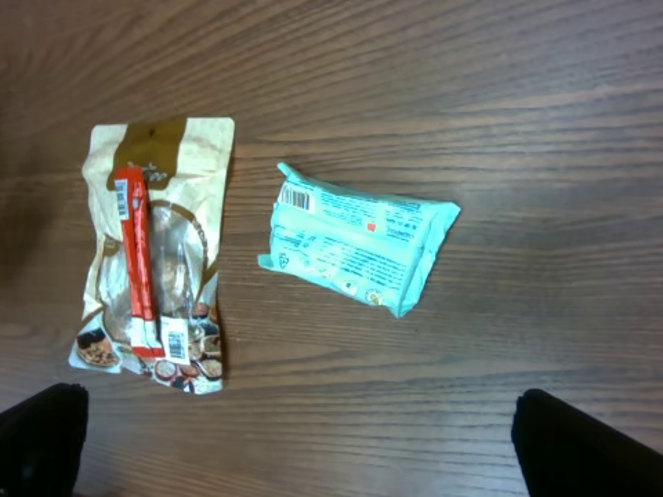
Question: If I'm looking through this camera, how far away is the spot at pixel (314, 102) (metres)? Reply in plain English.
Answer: From the viewpoint of this photo, the spot at pixel (314, 102) is 0.321 metres away.

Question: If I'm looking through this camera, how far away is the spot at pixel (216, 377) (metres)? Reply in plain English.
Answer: From the viewpoint of this photo, the spot at pixel (216, 377) is 0.359 metres away.

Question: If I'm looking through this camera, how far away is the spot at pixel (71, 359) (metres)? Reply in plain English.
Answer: From the viewpoint of this photo, the spot at pixel (71, 359) is 0.378 metres away.

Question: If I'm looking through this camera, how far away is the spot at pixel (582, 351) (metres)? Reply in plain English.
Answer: From the viewpoint of this photo, the spot at pixel (582, 351) is 0.276 metres away.

